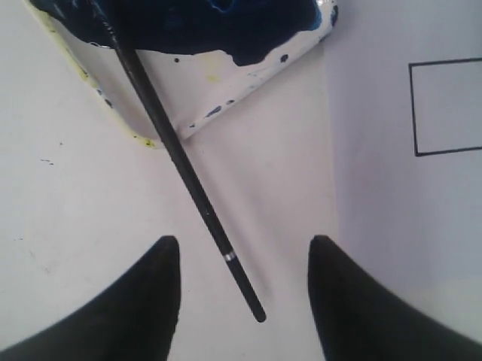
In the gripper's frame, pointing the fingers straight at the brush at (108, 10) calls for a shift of 9.9cm to the left and 8.0cm up.
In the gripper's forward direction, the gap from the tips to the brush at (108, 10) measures 19.6cm.
